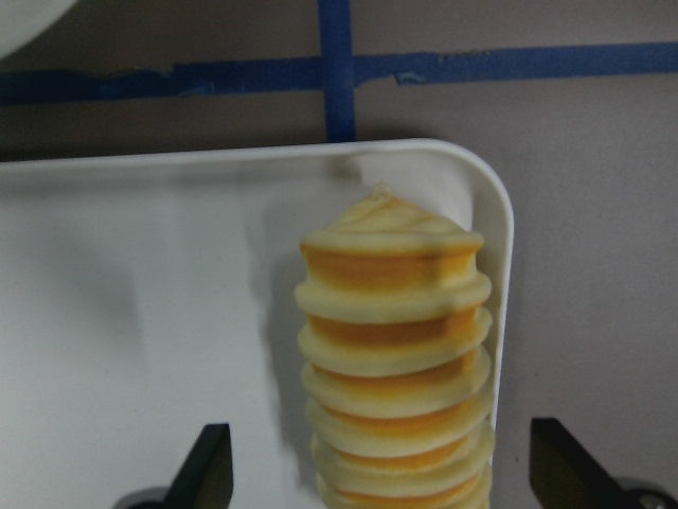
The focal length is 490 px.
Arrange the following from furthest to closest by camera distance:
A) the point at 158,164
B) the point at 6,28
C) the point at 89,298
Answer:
1. the point at 89,298
2. the point at 158,164
3. the point at 6,28

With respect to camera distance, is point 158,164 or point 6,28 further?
point 158,164

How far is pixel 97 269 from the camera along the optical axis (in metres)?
0.175

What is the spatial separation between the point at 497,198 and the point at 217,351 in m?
0.117

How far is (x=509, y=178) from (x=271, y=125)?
85 millimetres

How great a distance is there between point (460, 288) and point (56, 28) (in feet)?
0.473

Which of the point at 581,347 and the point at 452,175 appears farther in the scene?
the point at 581,347

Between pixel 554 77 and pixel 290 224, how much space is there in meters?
0.101

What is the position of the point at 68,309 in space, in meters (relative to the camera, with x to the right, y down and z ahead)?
(-0.099, 0.020, 0.179)

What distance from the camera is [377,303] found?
14.3 centimetres

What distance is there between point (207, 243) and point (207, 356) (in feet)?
0.153

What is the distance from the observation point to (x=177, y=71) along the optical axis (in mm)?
154

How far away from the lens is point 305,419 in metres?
0.204

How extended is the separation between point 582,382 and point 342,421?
0.113m

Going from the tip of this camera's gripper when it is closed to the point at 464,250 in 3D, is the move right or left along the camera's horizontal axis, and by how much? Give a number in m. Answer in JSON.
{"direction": "right", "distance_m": 0.025}

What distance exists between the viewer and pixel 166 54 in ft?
0.500

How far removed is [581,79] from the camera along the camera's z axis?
0.539ft

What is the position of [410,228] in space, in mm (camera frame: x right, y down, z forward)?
(21, -8, 147)

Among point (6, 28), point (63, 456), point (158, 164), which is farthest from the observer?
point (63, 456)

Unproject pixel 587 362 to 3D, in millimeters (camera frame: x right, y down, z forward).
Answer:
(103, 45, 206)

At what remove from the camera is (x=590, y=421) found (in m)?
0.218

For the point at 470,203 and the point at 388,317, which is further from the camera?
the point at 470,203

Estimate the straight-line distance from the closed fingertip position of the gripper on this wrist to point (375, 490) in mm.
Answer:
22

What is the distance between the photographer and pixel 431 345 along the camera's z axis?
0.148 meters

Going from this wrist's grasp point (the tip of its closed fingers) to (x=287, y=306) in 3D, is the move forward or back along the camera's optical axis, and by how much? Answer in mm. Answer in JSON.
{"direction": "forward", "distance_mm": 25}

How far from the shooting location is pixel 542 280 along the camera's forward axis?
19.1 cm

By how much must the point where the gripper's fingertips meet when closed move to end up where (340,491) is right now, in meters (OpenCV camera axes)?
(-0.012, 0.026, 0.014)
